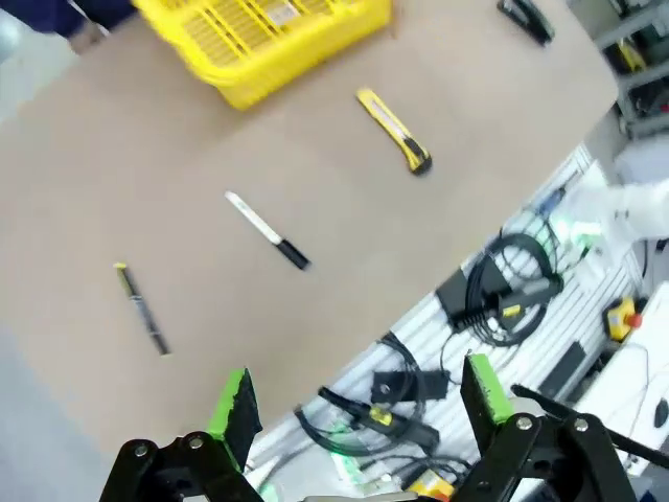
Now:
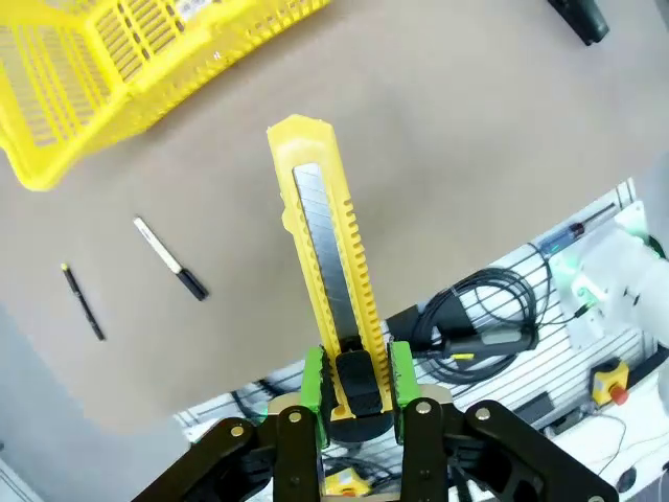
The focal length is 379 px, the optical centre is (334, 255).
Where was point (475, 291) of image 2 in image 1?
[502, 254]
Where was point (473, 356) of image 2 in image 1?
[519, 307]
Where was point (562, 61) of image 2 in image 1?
[532, 53]
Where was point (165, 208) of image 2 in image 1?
[260, 179]
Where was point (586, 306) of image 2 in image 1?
[587, 248]
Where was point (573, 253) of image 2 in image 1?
[563, 211]
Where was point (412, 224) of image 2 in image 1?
[471, 172]
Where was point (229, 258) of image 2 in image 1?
[329, 221]
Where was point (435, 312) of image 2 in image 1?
[480, 278]
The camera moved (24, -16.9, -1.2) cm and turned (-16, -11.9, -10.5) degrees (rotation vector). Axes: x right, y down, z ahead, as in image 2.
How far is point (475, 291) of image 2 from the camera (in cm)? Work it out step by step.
In image 1: (502, 254)
Lens distortion: too large to triangulate
Depth by eye: about 61.0 cm
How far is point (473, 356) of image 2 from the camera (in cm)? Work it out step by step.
In image 1: (519, 307)
Lens distortion: too large to triangulate
Depth by eye: about 60.0 cm
